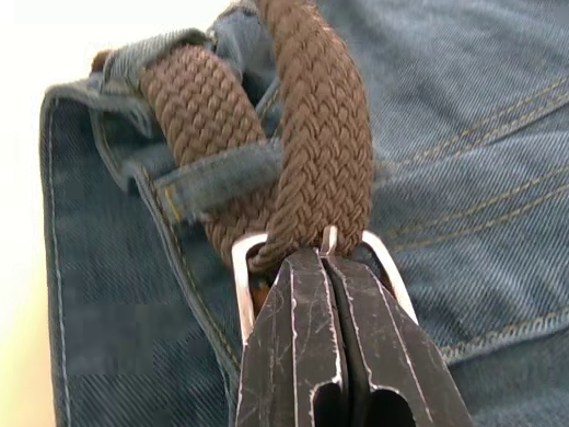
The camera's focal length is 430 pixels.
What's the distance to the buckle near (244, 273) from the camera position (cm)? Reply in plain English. The buckle near (244, 273) lies at roughly 10.3 cm from the camera.
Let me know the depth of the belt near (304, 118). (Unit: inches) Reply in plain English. In camera coordinates, the belt near (304, 118) has a depth of 3.8 in.
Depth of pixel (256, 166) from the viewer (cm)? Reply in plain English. Pixel (256, 166) appears at a camera distance of 11.7 cm.
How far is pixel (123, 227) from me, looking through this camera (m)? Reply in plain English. Relative to the camera, pixel (123, 227) sits at a depth of 0.140 m.
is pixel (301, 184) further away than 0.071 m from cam Yes
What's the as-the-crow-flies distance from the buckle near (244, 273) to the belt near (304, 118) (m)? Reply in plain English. Between the buckle near (244, 273) and the belt near (304, 118), the distance is 0.039 m.
